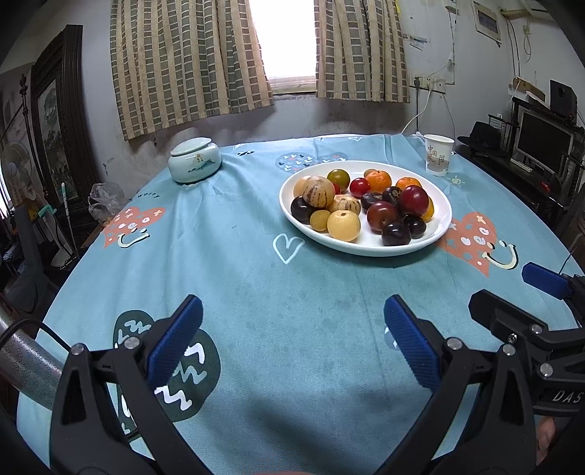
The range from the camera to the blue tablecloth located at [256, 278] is 0.24 m.
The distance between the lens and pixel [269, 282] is 0.24 m.
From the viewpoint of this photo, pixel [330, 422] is 0.12 m away.
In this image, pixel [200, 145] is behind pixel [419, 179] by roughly 0.12 m.
